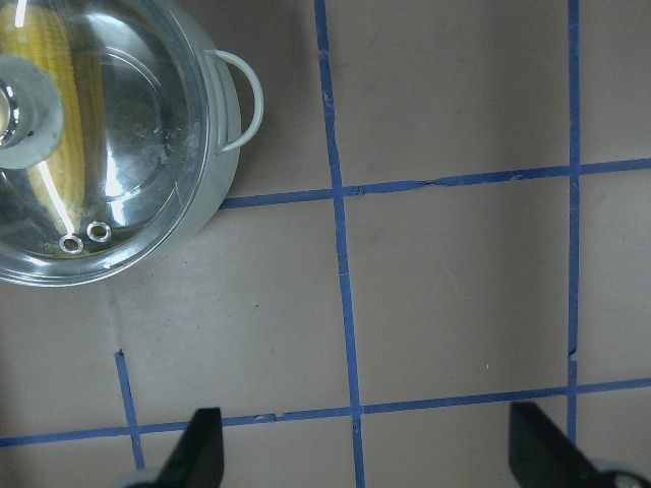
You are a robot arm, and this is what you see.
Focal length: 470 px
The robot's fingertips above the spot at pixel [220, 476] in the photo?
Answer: Yes.
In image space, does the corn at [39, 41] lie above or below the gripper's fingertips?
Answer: Above.
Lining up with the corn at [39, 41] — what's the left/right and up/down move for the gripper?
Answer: Left by 231 millimeters, then up by 189 millimeters.
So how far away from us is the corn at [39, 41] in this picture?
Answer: 356 millimeters.
